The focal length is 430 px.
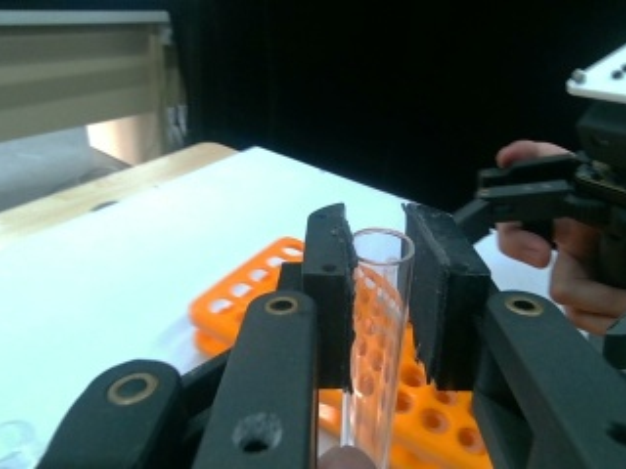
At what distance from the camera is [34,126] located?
1.508 meters

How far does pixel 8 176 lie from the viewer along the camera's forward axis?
1.908 meters

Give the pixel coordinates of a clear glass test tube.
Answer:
[378,331]

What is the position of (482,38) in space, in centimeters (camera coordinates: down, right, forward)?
(-46.0, 39.6, 97.1)

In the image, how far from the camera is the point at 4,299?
0.355 m

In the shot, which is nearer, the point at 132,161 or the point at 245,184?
the point at 245,184

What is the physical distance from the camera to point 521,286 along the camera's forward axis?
423 millimetres

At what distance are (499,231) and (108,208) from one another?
1.373 ft

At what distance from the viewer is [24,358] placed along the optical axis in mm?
309

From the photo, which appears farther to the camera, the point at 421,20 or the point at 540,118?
the point at 421,20

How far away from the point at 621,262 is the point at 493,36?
898mm

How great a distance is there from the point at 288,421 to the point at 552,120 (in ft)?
3.576

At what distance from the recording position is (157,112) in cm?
180.6

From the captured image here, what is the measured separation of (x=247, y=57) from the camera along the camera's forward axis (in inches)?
56.38

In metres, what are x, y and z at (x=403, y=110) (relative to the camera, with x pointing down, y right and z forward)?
(-0.341, 0.251, 1.156)

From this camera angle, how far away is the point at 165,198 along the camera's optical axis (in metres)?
0.521

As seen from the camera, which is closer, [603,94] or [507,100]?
[603,94]

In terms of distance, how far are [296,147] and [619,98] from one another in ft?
4.226
